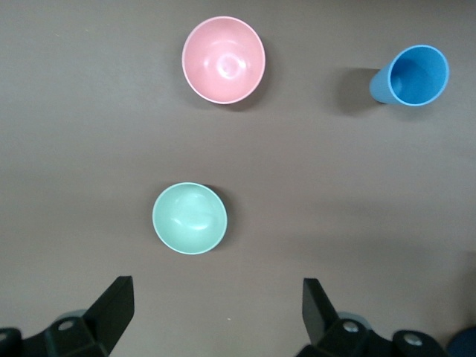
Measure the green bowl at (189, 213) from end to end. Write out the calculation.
Real size ≈ 13.8 cm
Edge pixels: (152, 218), (227, 218)
Apparent size = 227 - 152 = 75 px
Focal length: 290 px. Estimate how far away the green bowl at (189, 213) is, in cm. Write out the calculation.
Distance = focal length × real size / apparent size = 290 × 13.8 / 75 = 53.4 cm
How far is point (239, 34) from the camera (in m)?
0.476
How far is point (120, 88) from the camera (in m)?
0.534
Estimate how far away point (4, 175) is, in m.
0.577
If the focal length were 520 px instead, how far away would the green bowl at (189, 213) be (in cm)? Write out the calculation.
Distance = focal length × real size / apparent size = 520 × 13.8 / 75 = 95.7 cm
